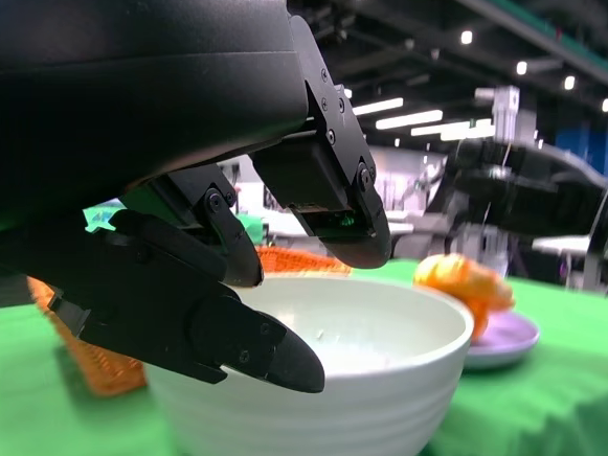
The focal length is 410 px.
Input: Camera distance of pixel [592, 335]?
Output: Roughly 19.0 inches
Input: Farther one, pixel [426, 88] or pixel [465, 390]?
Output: Pixel [426, 88]
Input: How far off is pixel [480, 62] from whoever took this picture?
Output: Roughly 222.0 inches
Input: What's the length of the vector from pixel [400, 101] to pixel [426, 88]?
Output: Roughly 18.4 inches
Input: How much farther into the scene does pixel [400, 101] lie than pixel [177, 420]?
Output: Roughly 233.7 inches
